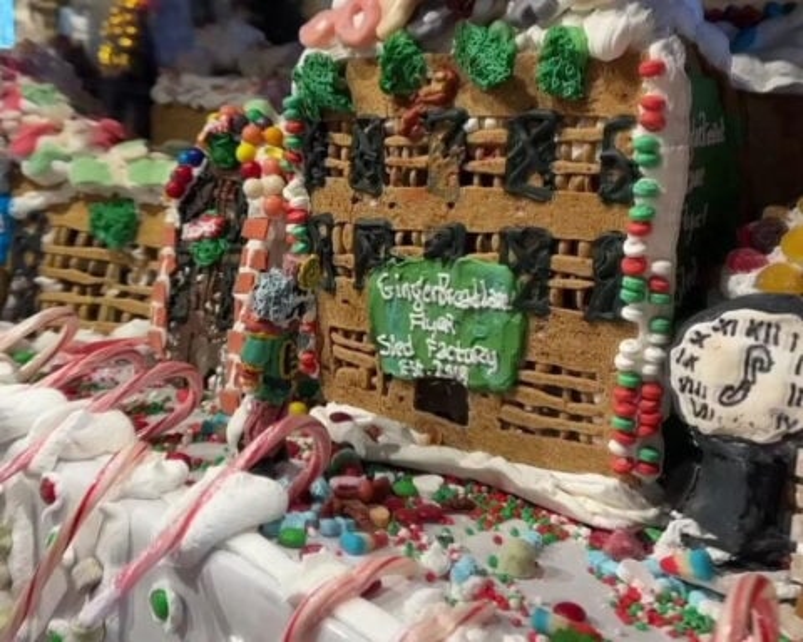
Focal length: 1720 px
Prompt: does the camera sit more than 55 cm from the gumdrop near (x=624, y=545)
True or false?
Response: True.

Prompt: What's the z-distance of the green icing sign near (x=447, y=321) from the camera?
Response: 86.1 cm.

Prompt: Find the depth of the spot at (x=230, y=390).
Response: 97.1 cm.

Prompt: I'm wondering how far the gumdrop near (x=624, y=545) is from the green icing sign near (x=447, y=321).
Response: 15.0 cm.

